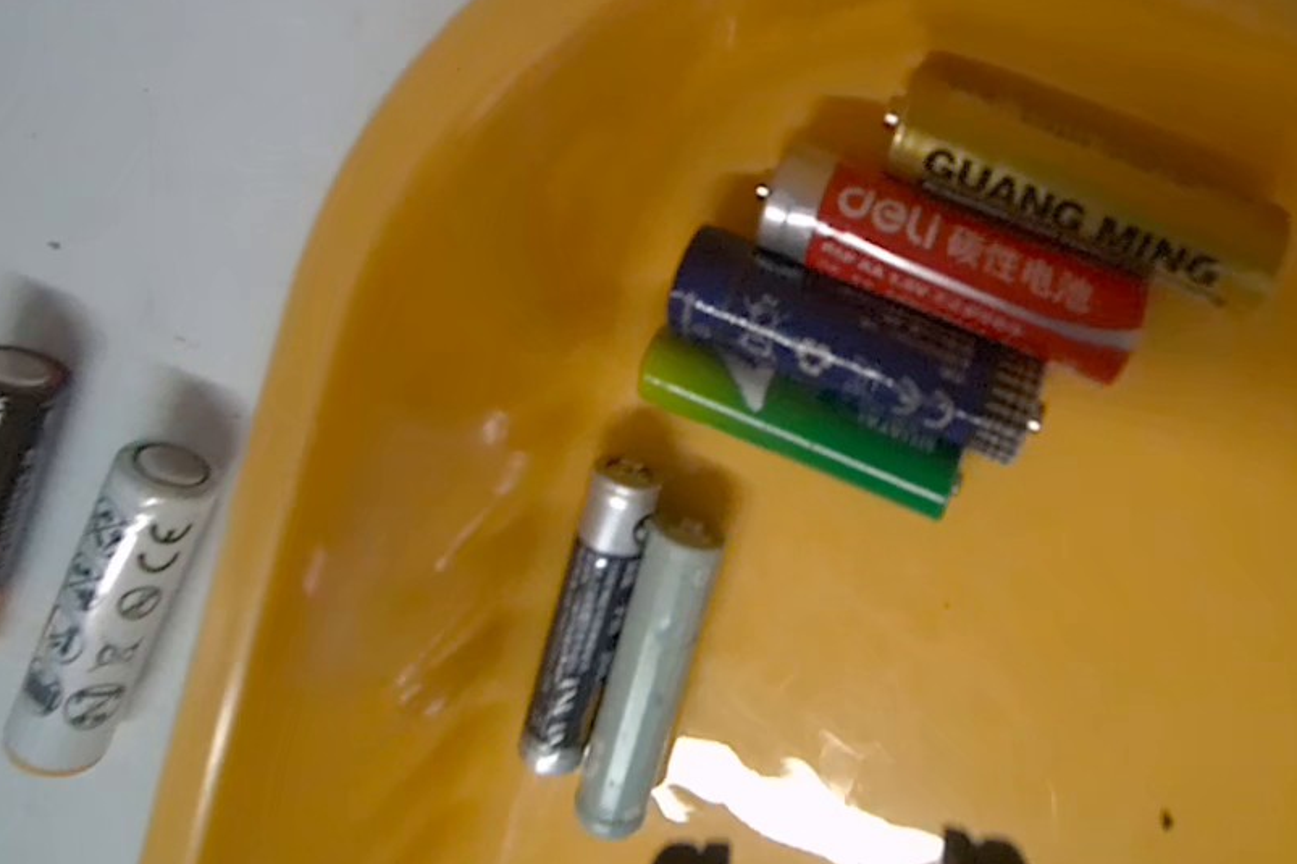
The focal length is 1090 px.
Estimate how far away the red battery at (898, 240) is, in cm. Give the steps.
Real span ≈ 4.8 cm
Opposite edges: (764, 189), (1139, 334)
Span in pixels = √((1139 - 764)² + (334 - 189)²) = 402 px
Depth = focal length · real span / span in pixels = 1090 · 4.8 / 402 = 13.0 cm
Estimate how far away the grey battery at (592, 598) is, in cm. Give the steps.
Real span ≈ 4.4 cm
Opposite edges: (542, 774), (632, 461)
Span in pixels = √((632 - 542)² + (774 - 461)²) = 326 px
Depth = focal length · real span / span in pixels = 1090 · 4.4 / 326 = 14.7 cm
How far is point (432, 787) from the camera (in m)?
0.148
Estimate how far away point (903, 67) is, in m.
0.137
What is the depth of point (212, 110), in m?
0.152
